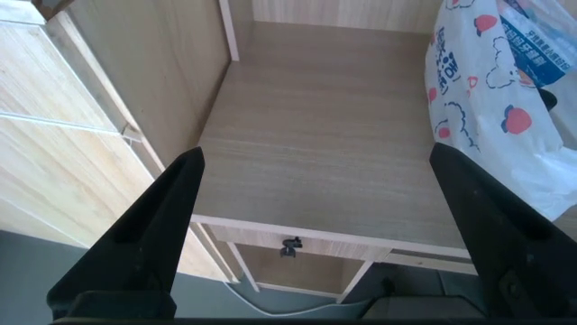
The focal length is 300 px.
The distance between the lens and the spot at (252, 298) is 99.9 cm.
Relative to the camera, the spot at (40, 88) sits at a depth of 30.3 cm.
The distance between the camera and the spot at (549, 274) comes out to 7.2 cm.
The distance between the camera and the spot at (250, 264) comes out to 78.4 cm.
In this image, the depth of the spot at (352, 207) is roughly 40.8 cm.
